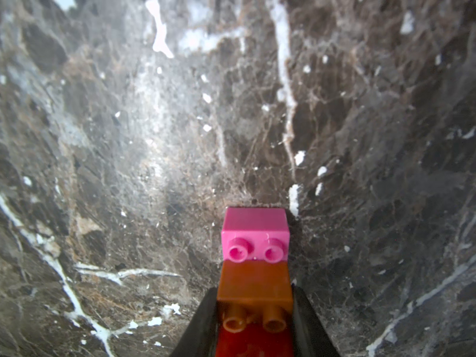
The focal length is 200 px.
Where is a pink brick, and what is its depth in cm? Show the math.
Location: (255, 234)
Edge pixels: (221, 234), (289, 235)
Span in pixels = sqrt((289 - 221)**2 + (235 - 234)**2) = 68 px
Physical span ~ 3.2 cm
Depth = focal length * physical span / span in pixels = 200 * 3.2 / 68 = 9.4 cm
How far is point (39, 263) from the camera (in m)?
0.137
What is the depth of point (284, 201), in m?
0.108
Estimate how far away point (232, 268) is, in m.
0.096
